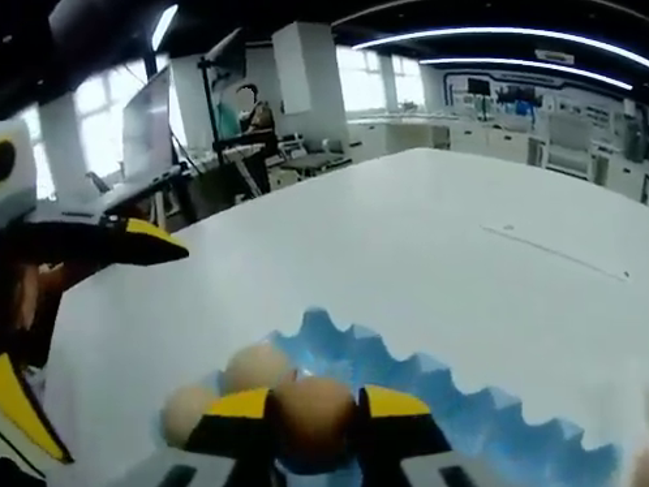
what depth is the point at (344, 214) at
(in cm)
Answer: ~44.4 cm.
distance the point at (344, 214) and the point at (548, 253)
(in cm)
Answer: ~31.6 cm.
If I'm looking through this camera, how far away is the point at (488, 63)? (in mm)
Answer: ~4435 mm.
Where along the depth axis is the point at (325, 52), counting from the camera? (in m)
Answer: ~3.622 m.
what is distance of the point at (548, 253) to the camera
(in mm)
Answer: ~265 mm.
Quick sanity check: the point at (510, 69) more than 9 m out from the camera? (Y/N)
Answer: N.
